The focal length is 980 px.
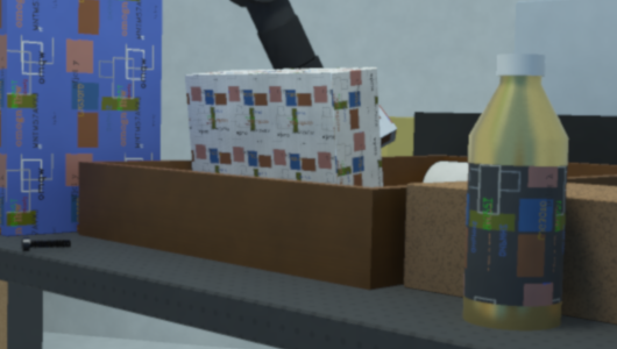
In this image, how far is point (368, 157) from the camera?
3.075ft

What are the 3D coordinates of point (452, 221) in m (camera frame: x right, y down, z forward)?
(0.103, 0.034, 0.704)

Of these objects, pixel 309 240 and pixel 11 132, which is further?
pixel 11 132

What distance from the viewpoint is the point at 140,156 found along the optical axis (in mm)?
1074

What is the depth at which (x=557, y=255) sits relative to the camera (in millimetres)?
600

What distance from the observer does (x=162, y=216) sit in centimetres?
90.3

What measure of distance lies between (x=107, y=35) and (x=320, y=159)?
0.285m

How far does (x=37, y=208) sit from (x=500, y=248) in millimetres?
563

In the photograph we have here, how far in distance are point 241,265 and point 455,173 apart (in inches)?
13.50

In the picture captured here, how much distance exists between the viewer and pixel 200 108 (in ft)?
3.406

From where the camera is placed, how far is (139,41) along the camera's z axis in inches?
41.92

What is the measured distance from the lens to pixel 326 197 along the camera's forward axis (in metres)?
0.752

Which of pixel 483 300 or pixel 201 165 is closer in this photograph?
pixel 483 300

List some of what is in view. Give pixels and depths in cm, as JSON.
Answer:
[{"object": "bottle", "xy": [516, 204], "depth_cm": 58.9}, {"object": "bolt", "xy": [44, 244], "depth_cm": 88.6}, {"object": "box", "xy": [66, 64], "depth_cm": 101.2}]

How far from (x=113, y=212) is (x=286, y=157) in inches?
6.98

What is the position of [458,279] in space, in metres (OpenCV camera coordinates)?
(0.107, 0.076, 0.701)

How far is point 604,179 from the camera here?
3.143ft
